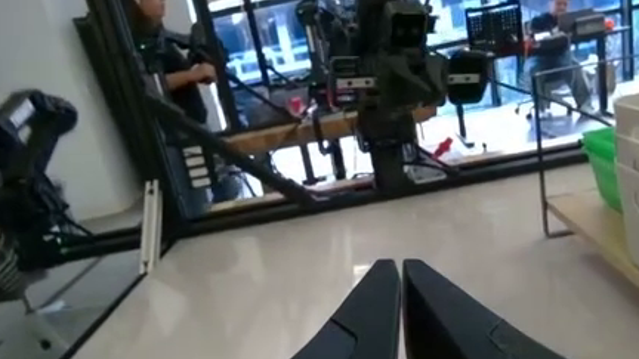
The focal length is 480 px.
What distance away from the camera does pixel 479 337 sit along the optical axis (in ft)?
0.223

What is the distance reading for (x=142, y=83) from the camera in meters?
0.772

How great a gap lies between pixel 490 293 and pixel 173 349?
30.9 centimetres

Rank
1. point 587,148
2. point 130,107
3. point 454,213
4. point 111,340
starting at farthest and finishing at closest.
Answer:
point 130,107 > point 454,213 > point 111,340 > point 587,148

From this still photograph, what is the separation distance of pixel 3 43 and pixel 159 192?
9.581 feet

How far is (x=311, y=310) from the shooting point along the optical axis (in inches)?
19.06

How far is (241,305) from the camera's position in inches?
20.88

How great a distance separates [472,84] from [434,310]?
1.758ft

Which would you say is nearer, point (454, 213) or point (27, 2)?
point (454, 213)

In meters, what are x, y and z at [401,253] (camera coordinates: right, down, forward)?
(0.097, 0.087, 0.560)

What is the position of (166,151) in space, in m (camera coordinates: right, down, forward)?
(-0.238, -0.043, 0.792)

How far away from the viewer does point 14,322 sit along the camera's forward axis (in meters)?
0.626

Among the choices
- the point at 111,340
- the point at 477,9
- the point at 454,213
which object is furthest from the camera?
the point at 477,9

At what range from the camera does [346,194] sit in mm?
761

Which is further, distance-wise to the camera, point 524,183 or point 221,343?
point 524,183

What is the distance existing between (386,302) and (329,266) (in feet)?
1.640

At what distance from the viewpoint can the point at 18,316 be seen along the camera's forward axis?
0.643 meters

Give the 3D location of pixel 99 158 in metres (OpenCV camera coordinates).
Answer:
(-1.298, -0.118, 3.021)

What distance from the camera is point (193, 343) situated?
0.478 metres

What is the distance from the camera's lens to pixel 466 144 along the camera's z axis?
0.818 metres

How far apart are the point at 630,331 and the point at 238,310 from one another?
1.214 ft

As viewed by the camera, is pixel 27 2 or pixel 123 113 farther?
pixel 27 2

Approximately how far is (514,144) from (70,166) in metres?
2.846
